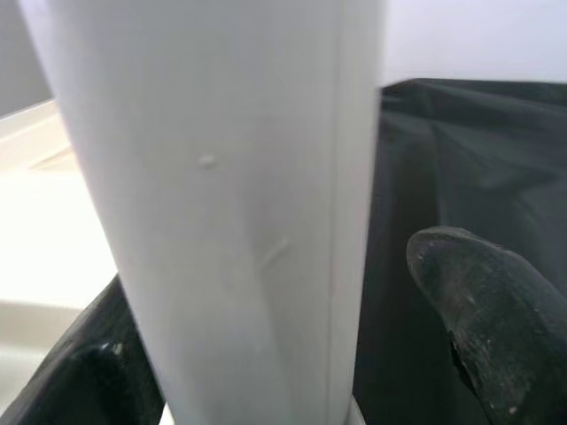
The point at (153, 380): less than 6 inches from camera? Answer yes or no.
Yes

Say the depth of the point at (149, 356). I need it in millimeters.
Around 67 millimeters

